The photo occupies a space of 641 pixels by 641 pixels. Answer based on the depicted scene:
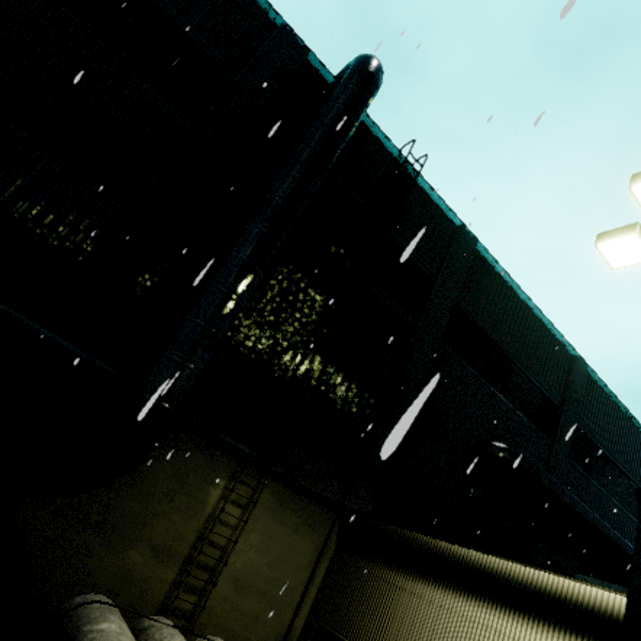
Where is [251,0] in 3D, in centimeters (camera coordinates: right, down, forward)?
(-176, -830, 1259)

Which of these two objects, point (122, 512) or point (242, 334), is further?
point (242, 334)

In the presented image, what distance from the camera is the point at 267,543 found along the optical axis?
34.3 feet

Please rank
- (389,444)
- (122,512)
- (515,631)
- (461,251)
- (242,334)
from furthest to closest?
(461,251) > (242,334) > (122,512) > (515,631) > (389,444)

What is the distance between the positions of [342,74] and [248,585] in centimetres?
1365

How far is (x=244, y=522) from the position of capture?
392 inches

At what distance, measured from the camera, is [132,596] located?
28.9 feet

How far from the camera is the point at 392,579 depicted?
9.32 meters

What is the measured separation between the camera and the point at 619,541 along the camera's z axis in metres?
16.7

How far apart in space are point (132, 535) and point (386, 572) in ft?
17.1

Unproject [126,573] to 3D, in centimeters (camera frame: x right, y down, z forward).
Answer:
(-371, 489, 881)

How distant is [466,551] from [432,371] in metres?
6.44

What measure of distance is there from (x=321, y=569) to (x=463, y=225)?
11468mm

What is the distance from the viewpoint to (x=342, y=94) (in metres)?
11.9

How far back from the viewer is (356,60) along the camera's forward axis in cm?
1288

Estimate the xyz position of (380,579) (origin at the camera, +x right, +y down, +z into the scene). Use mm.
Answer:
(1292, 5505, 9541)

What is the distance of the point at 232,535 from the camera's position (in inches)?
395

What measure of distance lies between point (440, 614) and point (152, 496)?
19.5ft

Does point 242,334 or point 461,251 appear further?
point 461,251

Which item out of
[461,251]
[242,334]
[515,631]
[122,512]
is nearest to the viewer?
[515,631]

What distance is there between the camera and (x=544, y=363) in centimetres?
1770

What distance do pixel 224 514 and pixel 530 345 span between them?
12851 millimetres

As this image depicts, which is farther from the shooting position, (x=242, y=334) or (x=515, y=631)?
(x=242, y=334)
